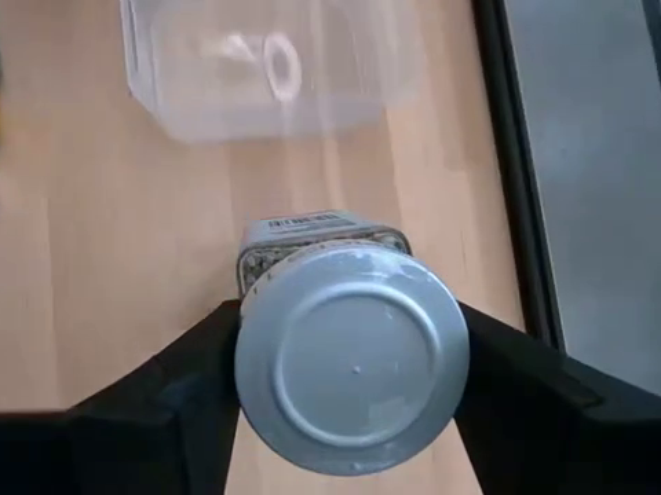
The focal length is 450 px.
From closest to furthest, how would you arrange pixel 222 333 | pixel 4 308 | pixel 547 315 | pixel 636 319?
pixel 222 333, pixel 4 308, pixel 547 315, pixel 636 319

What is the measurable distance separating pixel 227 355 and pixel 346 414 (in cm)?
2.6

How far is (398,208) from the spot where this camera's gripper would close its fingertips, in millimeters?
294

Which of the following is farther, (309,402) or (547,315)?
(547,315)

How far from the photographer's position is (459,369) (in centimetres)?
8.9

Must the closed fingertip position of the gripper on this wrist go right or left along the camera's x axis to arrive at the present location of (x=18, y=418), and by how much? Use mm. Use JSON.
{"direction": "left", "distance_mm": 27}

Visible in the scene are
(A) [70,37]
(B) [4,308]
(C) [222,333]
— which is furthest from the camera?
(A) [70,37]

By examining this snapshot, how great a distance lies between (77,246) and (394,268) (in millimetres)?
317

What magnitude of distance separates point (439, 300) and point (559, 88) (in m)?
1.819

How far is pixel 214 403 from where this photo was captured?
80 millimetres

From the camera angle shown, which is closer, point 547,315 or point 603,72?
point 547,315

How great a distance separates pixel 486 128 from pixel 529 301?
0.532 feet

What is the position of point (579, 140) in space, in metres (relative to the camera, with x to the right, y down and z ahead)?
(0.863, -0.373, 1.619)

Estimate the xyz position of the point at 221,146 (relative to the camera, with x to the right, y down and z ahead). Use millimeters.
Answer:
(-91, -84, 364)

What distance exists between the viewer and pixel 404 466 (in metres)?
0.365

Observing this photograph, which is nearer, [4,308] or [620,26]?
[4,308]

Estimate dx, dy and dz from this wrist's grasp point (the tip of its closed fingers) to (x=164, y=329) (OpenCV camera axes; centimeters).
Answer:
(-13.0, 4.4, 22.5)

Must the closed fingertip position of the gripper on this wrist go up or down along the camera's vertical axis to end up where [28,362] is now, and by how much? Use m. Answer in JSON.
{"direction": "down", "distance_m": 0.066}

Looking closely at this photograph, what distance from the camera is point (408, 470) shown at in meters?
0.366

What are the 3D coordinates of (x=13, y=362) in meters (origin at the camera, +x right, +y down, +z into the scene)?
(-0.233, 0.084, 0.307)

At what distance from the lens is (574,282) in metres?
1.535

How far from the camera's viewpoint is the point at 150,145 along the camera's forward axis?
1.153 feet

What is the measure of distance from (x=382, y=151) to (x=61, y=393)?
32.2 cm

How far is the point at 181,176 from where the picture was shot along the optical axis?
0.353 m

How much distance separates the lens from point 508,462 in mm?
76

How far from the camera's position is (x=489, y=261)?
0.407 m

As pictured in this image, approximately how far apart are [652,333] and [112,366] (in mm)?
1779
